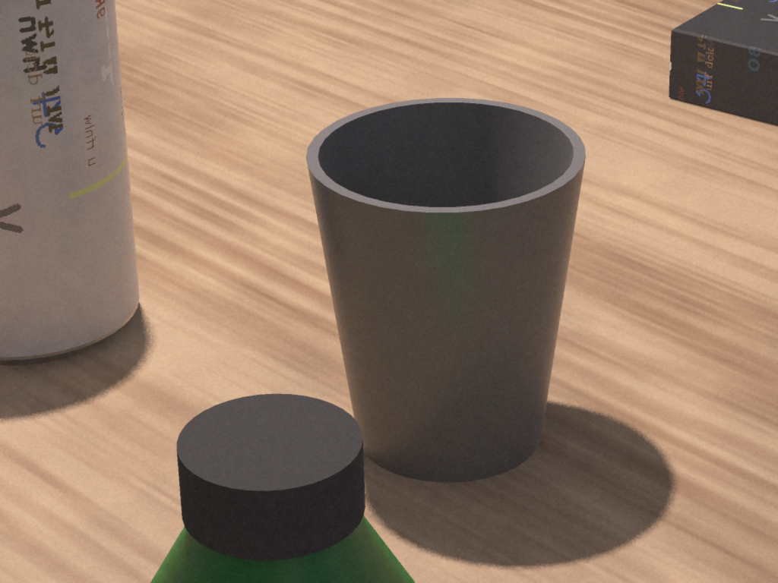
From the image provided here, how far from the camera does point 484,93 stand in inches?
32.42

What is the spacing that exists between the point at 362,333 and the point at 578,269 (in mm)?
138

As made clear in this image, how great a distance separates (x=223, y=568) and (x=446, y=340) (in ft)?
0.69

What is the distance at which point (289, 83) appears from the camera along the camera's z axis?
2.743 feet

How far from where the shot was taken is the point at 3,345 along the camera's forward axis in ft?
2.12

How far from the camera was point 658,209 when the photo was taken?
0.74m

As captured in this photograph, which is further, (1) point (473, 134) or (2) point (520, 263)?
(1) point (473, 134)

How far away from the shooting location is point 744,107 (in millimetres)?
797

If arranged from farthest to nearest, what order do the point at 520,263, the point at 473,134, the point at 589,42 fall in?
the point at 589,42 > the point at 473,134 > the point at 520,263

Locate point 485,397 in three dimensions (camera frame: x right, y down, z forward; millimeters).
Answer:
(24, 27, 580)

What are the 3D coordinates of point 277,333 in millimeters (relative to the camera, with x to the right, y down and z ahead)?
(-32, 12, 668)

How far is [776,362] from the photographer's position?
0.65 m

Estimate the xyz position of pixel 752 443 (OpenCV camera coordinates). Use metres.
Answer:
(0.096, 0.040, 0.608)

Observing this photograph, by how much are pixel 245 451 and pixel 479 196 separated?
0.26 meters

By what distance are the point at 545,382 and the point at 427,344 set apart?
4.2 centimetres

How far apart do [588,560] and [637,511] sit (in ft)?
0.08

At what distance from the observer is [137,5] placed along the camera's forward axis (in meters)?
0.91

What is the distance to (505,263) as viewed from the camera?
0.56 m

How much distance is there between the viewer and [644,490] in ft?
1.93

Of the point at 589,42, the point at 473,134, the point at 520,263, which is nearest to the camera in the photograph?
the point at 520,263

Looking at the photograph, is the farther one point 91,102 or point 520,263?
point 91,102

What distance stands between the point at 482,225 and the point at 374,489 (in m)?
0.08

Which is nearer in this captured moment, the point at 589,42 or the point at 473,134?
the point at 473,134
